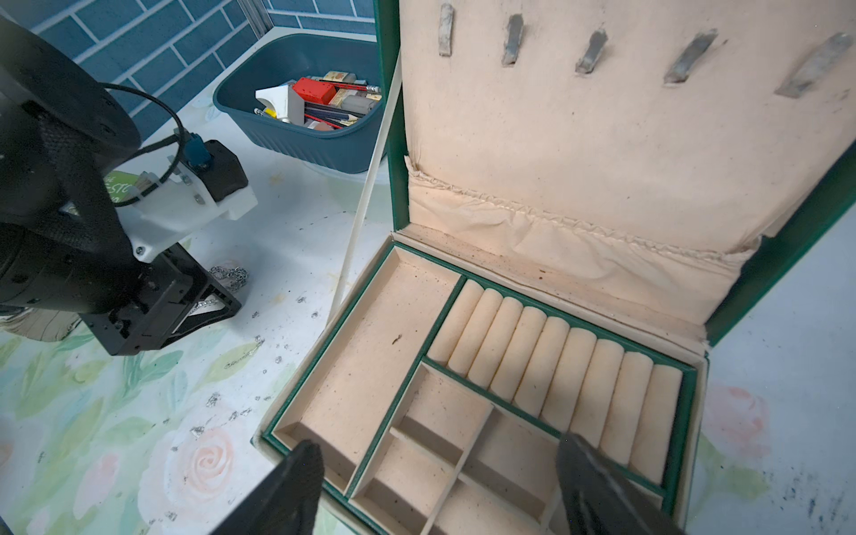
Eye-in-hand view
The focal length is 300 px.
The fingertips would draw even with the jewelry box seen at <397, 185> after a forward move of eighteen centimetres.
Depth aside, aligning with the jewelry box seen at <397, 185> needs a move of three centimetres left and four centimetres up.
